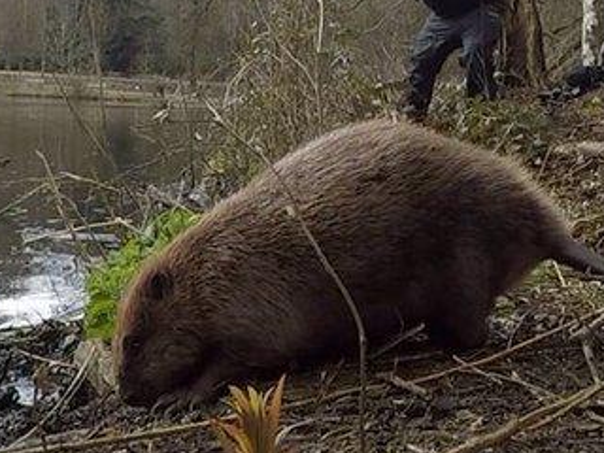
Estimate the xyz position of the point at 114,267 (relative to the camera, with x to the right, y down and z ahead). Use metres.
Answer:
(-0.90, 0.19, 5.63)

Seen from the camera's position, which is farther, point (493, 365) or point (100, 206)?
point (100, 206)

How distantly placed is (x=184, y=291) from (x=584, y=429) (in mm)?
1686

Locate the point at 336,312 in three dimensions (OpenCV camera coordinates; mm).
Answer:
(121, 281, 3745)

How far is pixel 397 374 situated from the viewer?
353 centimetres

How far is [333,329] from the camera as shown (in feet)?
12.4

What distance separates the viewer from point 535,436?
258cm

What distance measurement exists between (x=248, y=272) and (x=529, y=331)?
100 centimetres

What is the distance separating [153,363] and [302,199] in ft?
2.57

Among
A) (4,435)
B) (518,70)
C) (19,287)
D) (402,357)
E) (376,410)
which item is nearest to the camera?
(376,410)

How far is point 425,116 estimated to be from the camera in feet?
32.0

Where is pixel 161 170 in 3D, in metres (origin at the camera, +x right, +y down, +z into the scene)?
(-1.41, -0.58, 11.65)

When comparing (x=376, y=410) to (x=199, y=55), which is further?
(x=199, y=55)

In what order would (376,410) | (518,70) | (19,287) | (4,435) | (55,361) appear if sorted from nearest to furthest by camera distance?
(376,410), (4,435), (55,361), (19,287), (518,70)

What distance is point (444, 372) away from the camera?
10.8 feet

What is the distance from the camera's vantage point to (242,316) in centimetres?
378

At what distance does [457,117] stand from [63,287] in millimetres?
3409

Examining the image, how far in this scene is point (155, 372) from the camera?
3.95 m

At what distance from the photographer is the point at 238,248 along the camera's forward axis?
12.6ft

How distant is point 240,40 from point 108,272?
343cm

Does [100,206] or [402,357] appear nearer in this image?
[402,357]

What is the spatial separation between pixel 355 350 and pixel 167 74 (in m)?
6.44

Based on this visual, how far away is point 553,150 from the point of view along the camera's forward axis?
8.27 metres
